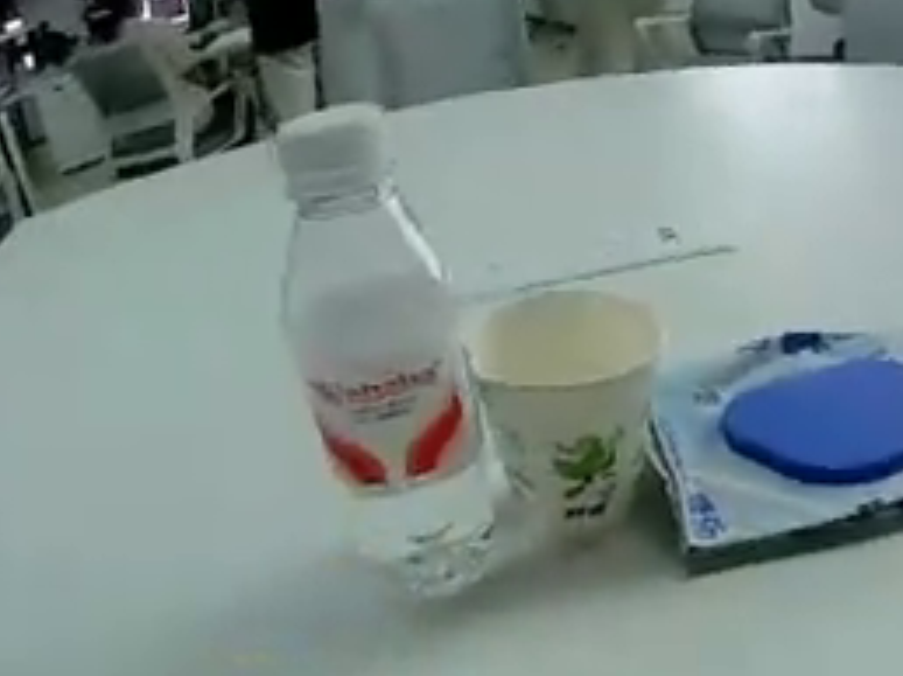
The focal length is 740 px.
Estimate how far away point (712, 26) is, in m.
2.60
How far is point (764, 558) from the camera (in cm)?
27.6
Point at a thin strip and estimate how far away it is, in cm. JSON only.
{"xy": [586, 267], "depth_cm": 47.8}
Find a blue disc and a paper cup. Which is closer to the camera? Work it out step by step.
Blue disc: at (831, 432), depth ≈ 30.9 cm
Paper cup: at (561, 408), depth ≈ 24.4 cm
Depths: 24.4 < 30.9
Closer: paper cup
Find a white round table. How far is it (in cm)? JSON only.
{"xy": [78, 565], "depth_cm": 31.0}
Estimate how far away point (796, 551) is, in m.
0.28
